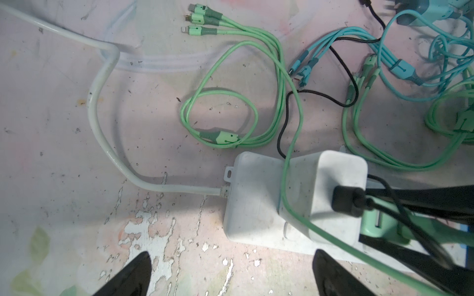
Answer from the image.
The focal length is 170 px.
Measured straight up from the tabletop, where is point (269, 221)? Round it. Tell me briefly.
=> It's 0.04 m up.
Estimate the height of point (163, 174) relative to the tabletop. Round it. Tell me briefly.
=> It's 0.00 m up.
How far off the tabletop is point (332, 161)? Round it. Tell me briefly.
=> Its height is 0.09 m.
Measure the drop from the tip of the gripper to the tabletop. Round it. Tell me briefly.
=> I'd estimate 0.08 m.
